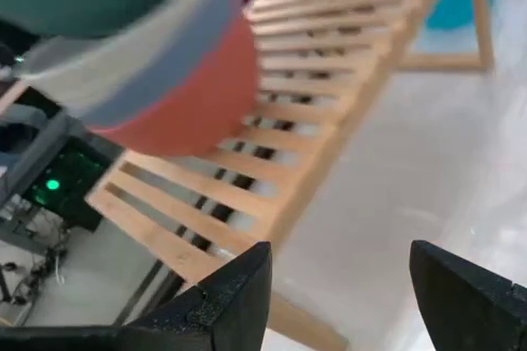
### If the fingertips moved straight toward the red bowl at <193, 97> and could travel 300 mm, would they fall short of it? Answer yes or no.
no

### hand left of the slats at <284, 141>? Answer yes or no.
no

